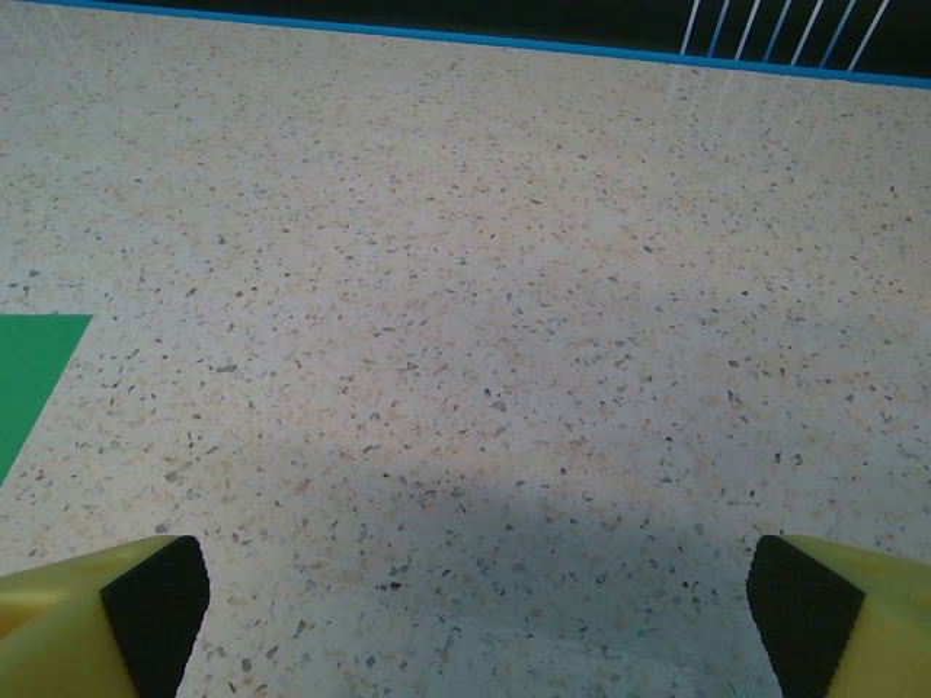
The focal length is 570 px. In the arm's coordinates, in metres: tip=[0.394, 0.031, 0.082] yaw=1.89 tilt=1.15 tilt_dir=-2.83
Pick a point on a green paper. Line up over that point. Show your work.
Green paper: pixel (37, 342)
Going straight down, the gripper lands at: (470, 663)
Gap right in the picture ≈ -0.168 m
Gap up in the picture ≈ 0.110 m
Picture right, in the arm's axes = (cos(yaw), sin(yaw)) = (cos(1.89), sin(1.89)) = (-0.314, 0.949)
Picture up, in the arm's axes = (-sin(yaw), cos(yaw)) = (-0.949, -0.314)
Move = gap right × picture right + gap up × picture up = -0.168 × (-0.314, 0.949) + 0.110 × (-0.949, -0.314) = (-0.052, -0.194) m
Target = tip + move = (0.394, 0.031) + (-0.052, -0.194) = (0.342, -0.163) m
Distance to move = √((-0.052)² + (-0.194)²) = 0.201 m
Lined up to begin with (within 0.02 m)? 0.201 ≥ 0.02, so no
